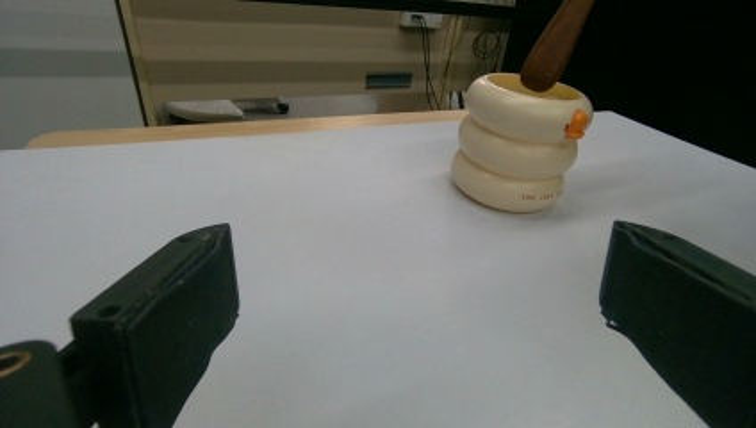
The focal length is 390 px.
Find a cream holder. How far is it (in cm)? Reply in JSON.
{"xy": [523, 125], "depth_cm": 28.9}
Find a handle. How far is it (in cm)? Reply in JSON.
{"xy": [546, 59], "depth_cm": 29.6}
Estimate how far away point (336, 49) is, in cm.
144.3
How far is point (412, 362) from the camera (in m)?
0.199
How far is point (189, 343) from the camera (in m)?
0.069
